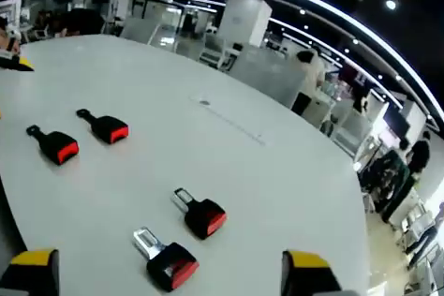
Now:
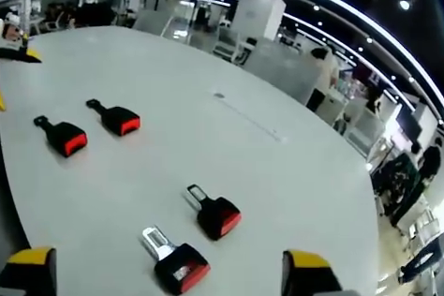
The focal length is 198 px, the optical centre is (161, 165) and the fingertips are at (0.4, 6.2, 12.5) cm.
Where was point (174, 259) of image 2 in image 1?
[164, 257]
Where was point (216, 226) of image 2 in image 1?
[203, 226]
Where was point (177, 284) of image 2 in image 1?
[169, 280]
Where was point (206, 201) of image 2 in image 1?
[192, 203]
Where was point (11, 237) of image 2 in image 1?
[9, 240]
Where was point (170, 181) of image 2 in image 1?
[158, 186]
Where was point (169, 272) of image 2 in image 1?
[160, 269]
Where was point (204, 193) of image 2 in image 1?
[191, 196]
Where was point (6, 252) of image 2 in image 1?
[4, 255]
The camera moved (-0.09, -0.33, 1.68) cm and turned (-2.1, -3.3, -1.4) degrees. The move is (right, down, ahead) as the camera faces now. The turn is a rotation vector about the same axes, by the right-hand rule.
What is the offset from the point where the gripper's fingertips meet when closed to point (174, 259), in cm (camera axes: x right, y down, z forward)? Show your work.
In image 1: (164, 257)
Lens distortion: small
Without the rotation = (164, 257) rotated by (2.1, 3.3, 1.4) degrees = (173, 249)
Disparity in y = 249 − 259 = -10 px
Pixels from centre = 249 − 165 = 84 px
Depth = (focal length × move down − pixels from centre × move ahead) / disparity = (198 × (-0.33) − 84 × 1.68) / (-10) = (-65.34 − 141.12) / (-10) = -206.46 / (-10) = 20.6 cm
Right of the camera ≈ 1.5 cm
Down from the camera ≈ 10.6 cm
From the fingertips = (right, down, depth) − fingertips = (1.5, 10.6, 20.6) − (0.4, 6.2, 12.5) = (1.1, 4.4, 8.1) cm
Would closing now pinch that exact spot? no
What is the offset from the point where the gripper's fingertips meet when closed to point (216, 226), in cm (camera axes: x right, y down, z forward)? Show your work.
In image 1: (203, 226)
Lens distortion: small
Without the rotation = (203, 226) rotated by (2.1, 3.3, 1.4) degrees = (213, 220)
Disparity in y = 220 − 226 = -6 px, too small to triangulate
Depth ≈ 23.7 cm
Right of the camera ≈ 7.1 cm
Down from the camera ≈ 7.7 cm
From the fingertips = (right, down, depth) − fingertips = (7.1, 7.7, 23.7) − (0.4, 6.2, 12.5) = (6.7, 1.5, 11.2) cm
Would closing now pinch that exact spot? no
